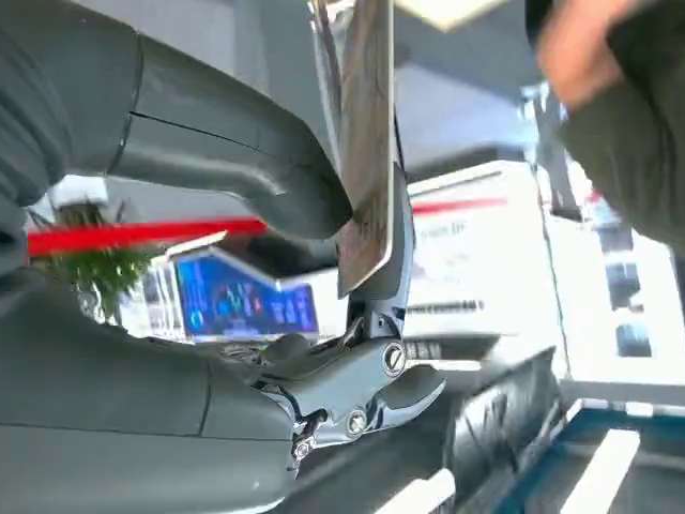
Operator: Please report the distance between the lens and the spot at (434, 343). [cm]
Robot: 609.2
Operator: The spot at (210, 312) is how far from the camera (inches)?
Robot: 373.5
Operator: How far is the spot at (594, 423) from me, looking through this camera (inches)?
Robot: 158.0
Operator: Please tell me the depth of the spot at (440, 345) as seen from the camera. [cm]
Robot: 603.1
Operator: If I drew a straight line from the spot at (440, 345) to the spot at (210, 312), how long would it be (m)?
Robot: 5.272
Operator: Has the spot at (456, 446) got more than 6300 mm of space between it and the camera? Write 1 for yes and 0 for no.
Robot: 0
